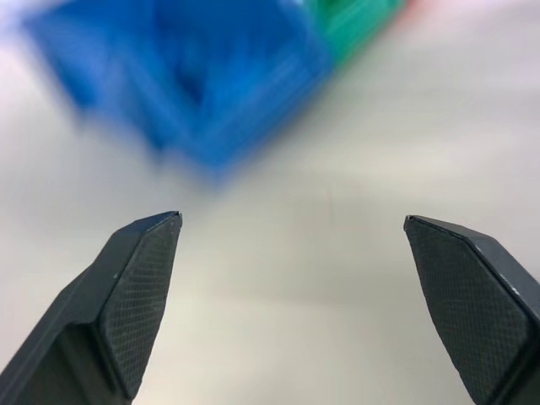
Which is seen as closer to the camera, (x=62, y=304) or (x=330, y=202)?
(x=62, y=304)

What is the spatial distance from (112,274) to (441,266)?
7.5 cm

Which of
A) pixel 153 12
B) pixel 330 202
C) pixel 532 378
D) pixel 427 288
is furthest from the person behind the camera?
pixel 153 12

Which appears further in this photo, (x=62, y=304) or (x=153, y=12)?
(x=153, y=12)

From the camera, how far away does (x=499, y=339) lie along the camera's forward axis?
6.3 cm

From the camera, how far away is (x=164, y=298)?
3.41 inches

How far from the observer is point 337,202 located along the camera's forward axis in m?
0.17

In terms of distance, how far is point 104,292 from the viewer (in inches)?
2.37

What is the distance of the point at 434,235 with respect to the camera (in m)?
0.09

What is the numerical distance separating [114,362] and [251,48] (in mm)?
195

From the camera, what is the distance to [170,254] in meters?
0.09

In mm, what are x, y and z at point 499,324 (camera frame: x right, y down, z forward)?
(44, 23, 63)

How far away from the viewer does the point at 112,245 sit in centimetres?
7.1

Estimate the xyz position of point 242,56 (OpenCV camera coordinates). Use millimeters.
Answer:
(-17, -96, 217)

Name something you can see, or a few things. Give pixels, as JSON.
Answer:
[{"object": "blue bin", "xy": [194, 93]}]

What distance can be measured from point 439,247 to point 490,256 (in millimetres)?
15

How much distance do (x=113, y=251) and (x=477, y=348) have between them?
0.257ft

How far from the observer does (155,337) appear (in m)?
0.08
